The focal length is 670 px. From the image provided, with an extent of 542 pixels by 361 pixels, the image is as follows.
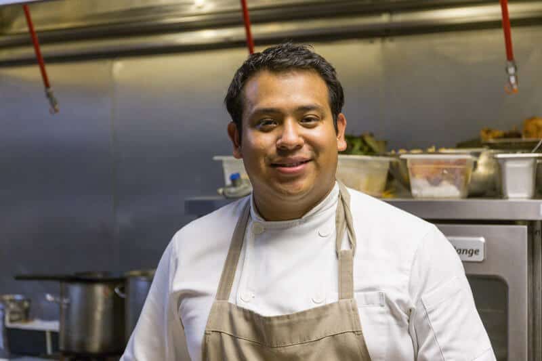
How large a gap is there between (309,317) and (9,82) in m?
2.79

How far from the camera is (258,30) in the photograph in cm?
309

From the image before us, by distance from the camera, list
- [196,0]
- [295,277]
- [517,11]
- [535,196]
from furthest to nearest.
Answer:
[196,0]
[517,11]
[535,196]
[295,277]

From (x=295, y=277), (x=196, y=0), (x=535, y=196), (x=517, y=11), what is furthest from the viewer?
(x=196, y=0)

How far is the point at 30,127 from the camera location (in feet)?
12.0

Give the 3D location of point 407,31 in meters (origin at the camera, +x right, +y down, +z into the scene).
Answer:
(0.60, -0.65, 2.92)

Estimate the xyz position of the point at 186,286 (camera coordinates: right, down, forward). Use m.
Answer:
(-0.21, 0.27, 1.68)

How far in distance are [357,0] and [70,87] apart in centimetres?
160

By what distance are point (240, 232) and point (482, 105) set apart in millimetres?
1512

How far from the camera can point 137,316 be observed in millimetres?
2713

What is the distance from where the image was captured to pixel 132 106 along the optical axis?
343 centimetres

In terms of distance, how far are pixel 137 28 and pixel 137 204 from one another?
89 centimetres

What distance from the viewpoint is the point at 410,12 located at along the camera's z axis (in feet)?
9.45

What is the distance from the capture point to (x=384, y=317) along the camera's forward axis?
4.91ft

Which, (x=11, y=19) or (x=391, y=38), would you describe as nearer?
(x=391, y=38)

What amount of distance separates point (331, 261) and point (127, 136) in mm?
2079

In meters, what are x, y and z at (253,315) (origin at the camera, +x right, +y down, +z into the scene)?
(-0.04, 0.32, 1.57)

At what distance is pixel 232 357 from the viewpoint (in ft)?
5.12

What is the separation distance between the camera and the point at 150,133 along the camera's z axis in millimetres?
3383

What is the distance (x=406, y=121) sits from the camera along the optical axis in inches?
115

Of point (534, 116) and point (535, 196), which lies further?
point (534, 116)

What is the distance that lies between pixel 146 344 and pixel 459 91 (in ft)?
5.86

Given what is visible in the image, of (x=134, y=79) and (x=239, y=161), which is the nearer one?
(x=239, y=161)
